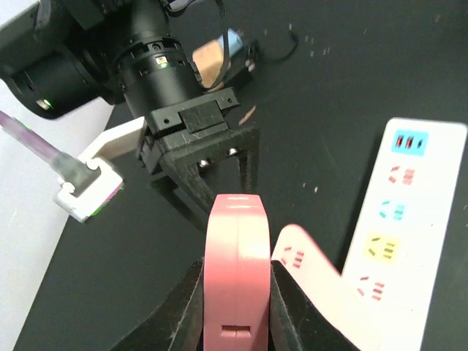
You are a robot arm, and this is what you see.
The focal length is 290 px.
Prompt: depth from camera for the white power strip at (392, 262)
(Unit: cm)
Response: 28.2 centimeters

